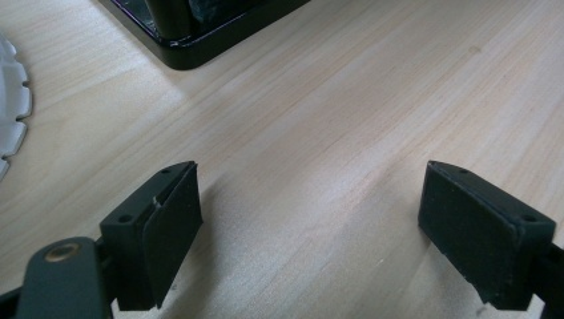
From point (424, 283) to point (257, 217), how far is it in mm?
60

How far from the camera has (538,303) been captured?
8.2 cm

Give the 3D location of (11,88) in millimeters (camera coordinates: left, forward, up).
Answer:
(115, 121, 30)

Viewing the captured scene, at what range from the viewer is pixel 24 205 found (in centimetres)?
10.6

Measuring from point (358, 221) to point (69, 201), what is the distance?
0.349ft

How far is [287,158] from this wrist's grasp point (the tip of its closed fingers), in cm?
1.1

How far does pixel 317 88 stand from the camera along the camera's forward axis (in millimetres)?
133

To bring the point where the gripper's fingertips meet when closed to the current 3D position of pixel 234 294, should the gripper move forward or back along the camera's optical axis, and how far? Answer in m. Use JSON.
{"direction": "back", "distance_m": 0.022}

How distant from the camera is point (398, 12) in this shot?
0.161m

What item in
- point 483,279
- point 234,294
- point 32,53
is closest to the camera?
point 483,279

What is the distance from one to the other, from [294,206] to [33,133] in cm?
11.4

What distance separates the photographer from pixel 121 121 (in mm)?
124

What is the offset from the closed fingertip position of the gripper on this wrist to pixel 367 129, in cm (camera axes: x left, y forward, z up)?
(-2.7, 0.9, 2.0)

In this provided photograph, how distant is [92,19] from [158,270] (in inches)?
6.18

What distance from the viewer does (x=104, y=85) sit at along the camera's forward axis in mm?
133

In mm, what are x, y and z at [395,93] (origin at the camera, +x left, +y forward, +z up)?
(-52, 132, 30)

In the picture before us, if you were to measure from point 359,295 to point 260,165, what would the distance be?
0.058 m

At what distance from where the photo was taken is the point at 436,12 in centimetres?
16.1

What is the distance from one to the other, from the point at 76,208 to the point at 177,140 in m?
0.044

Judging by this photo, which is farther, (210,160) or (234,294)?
(210,160)

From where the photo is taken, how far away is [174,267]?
0.072 metres

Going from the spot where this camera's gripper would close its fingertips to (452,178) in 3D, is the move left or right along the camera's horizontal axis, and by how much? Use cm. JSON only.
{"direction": "right", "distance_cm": 3.5}

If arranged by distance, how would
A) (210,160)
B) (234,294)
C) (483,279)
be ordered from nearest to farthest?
(483,279)
(234,294)
(210,160)

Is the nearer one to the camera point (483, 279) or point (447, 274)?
point (483, 279)

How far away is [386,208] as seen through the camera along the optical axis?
0.106 metres

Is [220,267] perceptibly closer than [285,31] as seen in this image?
Yes

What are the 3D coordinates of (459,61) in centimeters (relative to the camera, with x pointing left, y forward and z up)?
(-8.8, 14.2, 4.9)
